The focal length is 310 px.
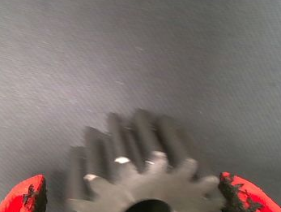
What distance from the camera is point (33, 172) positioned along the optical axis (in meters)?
0.10

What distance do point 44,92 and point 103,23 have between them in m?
0.03

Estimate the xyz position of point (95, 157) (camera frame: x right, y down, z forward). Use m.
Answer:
(-0.013, 0.014, 0.085)

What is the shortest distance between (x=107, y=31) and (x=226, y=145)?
57 millimetres

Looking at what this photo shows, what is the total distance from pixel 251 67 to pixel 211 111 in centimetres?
1.8

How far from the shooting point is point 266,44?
9.9cm

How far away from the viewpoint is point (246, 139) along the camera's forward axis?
0.11 m

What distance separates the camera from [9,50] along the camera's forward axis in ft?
0.27

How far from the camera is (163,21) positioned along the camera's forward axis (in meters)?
0.09

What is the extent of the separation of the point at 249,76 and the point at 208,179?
0.127 feet

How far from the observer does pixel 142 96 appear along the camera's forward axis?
9.7 centimetres

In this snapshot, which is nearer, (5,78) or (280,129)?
(5,78)

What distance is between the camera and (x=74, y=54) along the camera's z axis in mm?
87

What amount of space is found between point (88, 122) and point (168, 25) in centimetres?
3.8

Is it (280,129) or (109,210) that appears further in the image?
(280,129)

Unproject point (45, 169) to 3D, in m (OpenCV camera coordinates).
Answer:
(-0.032, 0.021, 0.100)

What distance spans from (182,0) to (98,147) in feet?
0.16

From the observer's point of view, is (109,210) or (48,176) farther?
(48,176)

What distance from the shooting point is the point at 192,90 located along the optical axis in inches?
3.94

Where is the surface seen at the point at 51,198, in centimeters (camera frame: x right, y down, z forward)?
(-3.1, 3.2, 10.5)

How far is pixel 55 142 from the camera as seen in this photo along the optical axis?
9.7 centimetres
